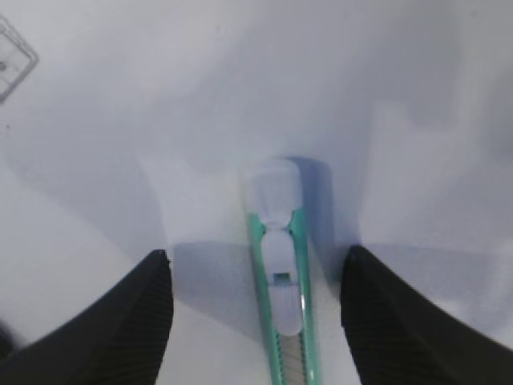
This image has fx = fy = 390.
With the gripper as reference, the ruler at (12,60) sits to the left.
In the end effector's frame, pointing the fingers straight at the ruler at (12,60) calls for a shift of 6.6 centimetres to the left and 5.7 centimetres up.
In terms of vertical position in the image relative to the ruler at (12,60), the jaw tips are further down.
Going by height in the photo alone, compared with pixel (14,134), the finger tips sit lower.
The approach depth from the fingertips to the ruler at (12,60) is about 1.5 centimetres.
